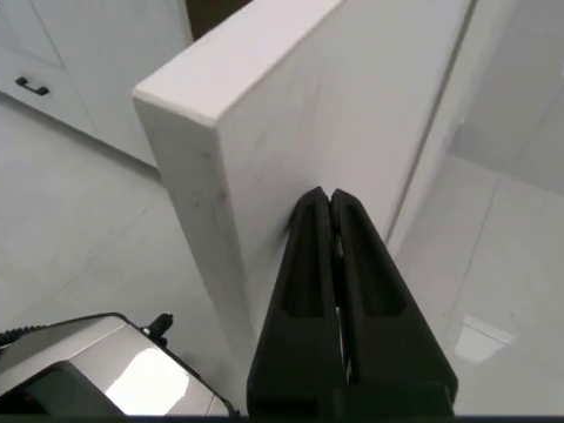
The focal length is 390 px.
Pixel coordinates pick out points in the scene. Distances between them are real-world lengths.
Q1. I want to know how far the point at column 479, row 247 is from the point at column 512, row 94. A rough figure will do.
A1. About 0.38m.

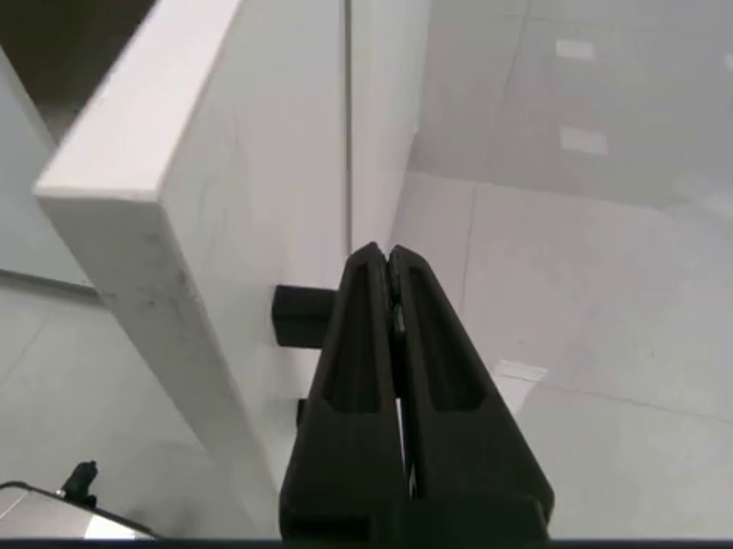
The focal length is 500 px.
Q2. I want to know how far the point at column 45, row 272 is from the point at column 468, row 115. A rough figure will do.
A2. About 0.89m.

